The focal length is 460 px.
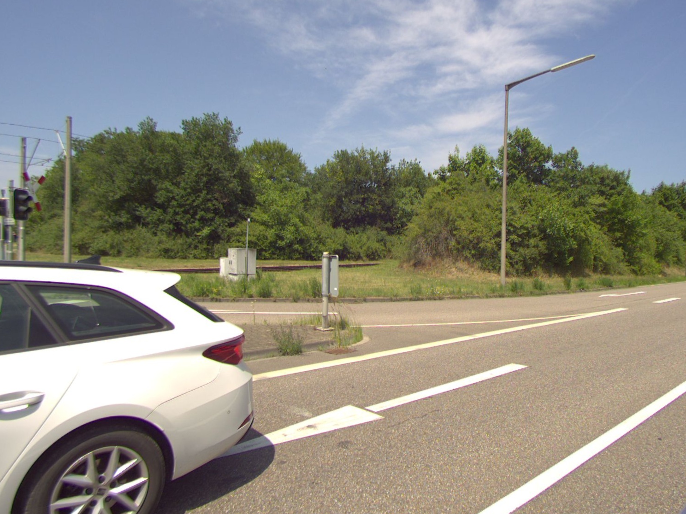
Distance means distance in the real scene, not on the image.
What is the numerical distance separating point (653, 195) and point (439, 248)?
34648 millimetres

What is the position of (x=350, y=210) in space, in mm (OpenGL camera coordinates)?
(910, 5298, -54441)

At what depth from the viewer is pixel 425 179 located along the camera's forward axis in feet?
213

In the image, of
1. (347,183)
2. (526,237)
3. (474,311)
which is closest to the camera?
(474,311)

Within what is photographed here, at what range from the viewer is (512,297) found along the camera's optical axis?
692 inches

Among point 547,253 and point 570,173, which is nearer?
point 547,253

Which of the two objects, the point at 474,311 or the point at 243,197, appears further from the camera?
the point at 243,197

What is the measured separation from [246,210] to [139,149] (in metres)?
11.3

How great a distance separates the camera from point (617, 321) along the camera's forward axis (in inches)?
430

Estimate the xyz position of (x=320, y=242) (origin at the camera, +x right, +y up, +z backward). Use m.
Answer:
(-2.23, 1.34, -45.85)

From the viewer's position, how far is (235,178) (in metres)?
41.8

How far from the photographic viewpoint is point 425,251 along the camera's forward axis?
28864 mm

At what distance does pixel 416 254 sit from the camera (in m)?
28.4

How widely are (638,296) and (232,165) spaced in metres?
36.9

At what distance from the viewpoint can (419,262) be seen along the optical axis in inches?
1105

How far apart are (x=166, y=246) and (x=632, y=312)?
115ft

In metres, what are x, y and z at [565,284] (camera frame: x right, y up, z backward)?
(11.05, -1.33, -22.45)

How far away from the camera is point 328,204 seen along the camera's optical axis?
55.3 m

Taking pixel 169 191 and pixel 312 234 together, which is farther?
pixel 312 234

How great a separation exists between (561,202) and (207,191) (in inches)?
1163

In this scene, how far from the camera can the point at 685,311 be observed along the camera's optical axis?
42.6ft

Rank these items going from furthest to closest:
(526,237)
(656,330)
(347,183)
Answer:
(347,183) > (526,237) > (656,330)

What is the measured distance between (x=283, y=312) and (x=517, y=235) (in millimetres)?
17850
